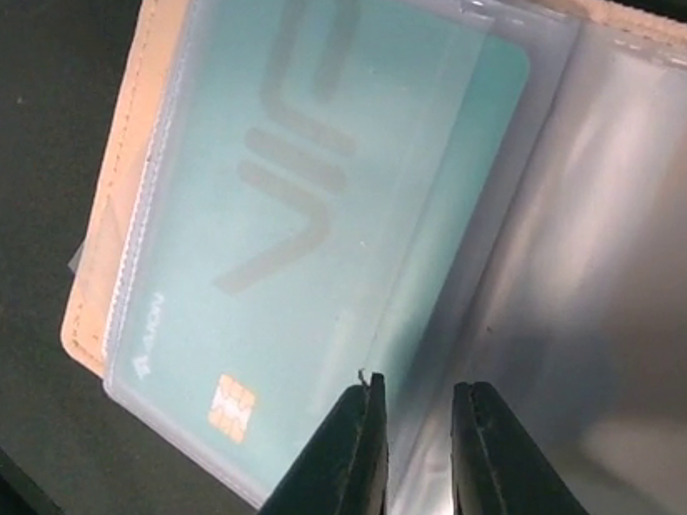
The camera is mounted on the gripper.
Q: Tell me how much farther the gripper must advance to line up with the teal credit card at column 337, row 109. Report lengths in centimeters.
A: 2.7 centimeters or so.
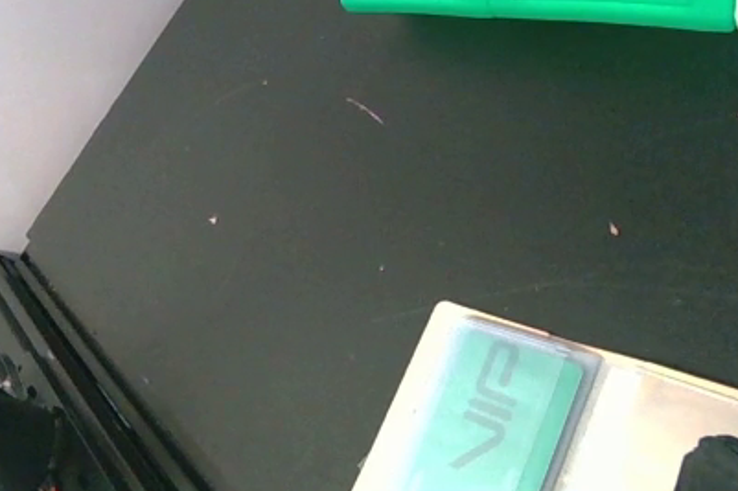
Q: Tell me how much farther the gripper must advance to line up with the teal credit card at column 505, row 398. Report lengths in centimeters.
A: 16.3 centimeters or so.
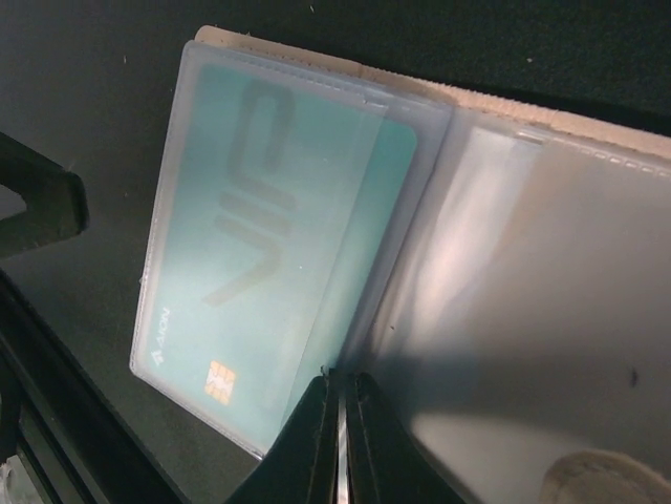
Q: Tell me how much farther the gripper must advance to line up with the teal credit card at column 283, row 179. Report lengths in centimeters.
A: 2.3 centimeters or so.
